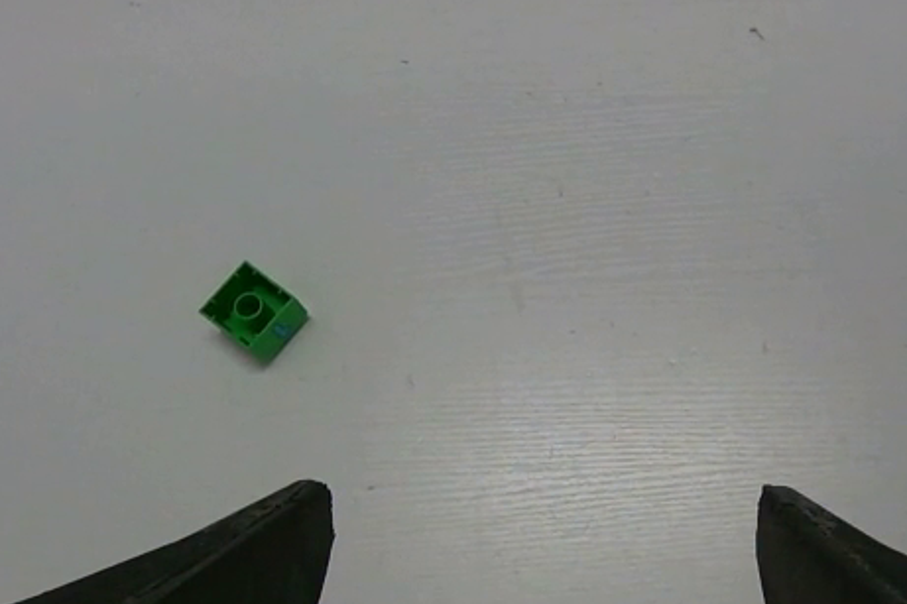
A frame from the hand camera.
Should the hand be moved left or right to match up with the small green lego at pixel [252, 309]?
Left.
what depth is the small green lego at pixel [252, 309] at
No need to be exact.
36 centimetres.
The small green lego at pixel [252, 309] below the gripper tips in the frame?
No.
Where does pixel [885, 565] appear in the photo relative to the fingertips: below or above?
Below.
